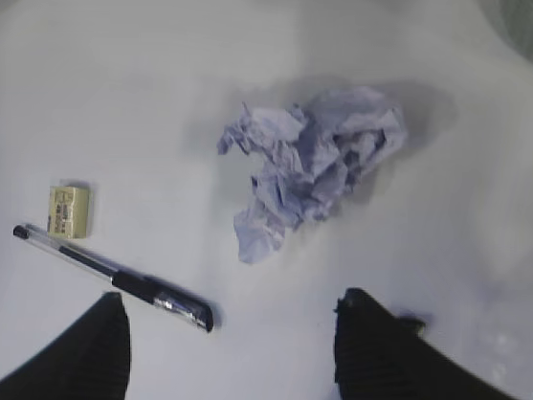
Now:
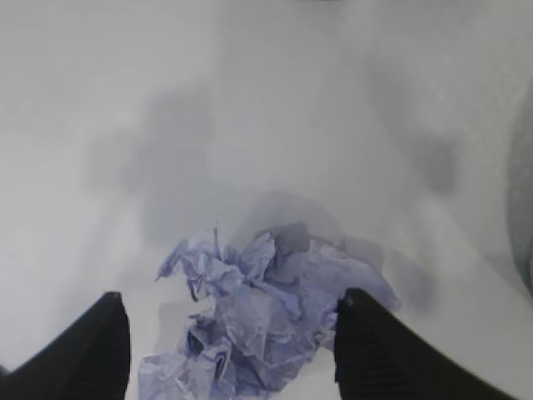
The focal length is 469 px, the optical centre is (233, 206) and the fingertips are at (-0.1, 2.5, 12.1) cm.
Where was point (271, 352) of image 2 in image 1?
[306, 162]
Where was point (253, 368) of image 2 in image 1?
[311, 196]
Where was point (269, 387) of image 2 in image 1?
[325, 202]
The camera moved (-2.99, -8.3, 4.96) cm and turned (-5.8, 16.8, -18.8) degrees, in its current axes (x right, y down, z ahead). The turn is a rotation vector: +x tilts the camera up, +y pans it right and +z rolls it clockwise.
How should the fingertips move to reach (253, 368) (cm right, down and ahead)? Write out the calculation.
Match in image 1: (311, 196)
Lens distortion: small
Without the rotation = (311, 196) rotated by (5.8, -16.8, 18.8) degrees = (182, 152)
Parallax in y = 152 - 368 = -216 px
Pixels from centre = 152 - 206 = -54 px
Depth = (focal length * move down - pixels from centre * move ahead) / parallax = (469 * (-8.3) - (-54) * 4.96) / (-216) = (-3892.7 - (-267.84)) / (-216) = -3624.86 / (-216) = 16.8 cm
Right of the camera = (x - centre x) * depth / focal length = (253 - 233) * 16.8 / 469 = 0.7 cm
Down from the camera = (y - centre y) * depth / focal length = (368 - 206) * 16.8 / 469 = 5.8 cm
Offset = (right, down, depth) - fingertips = (0.7, 5.8, 16.8) - (-0.1, 2.5, 12.1) = (0.8, 3.3, 4.7) cm
If I closed now, would that point be between the fingertips? no
